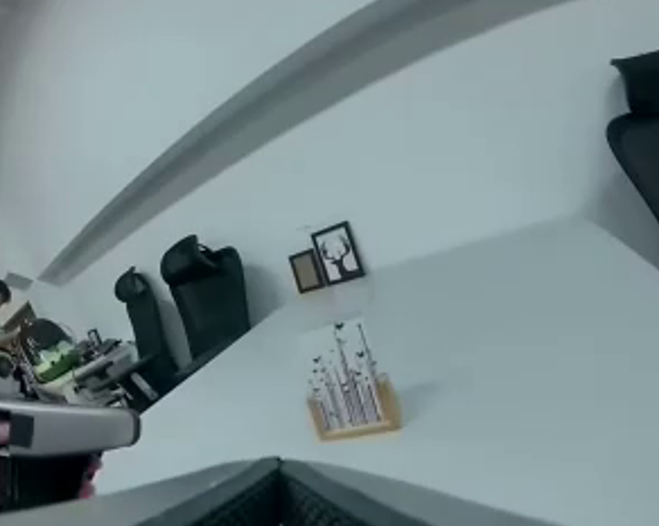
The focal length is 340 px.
- When you look at this photo, can you tell me which of the two, point column 362, row 231 or point column 28, row 283, is positioned farther away from the camera that took it?
Options: point column 362, row 231 | point column 28, row 283
- point column 28, row 283
- Is point column 152, row 522 more in the foreground than point column 201, row 102?
Options: Yes | No
- Yes
- For point column 506, row 143 and point column 581, row 491, which is farther from the camera?
Options: point column 581, row 491 | point column 506, row 143
- point column 506, row 143
- Depth estimate for point column 472, row 226, please.
Options: 203.0 cm | 98.8 cm
- 98.8 cm
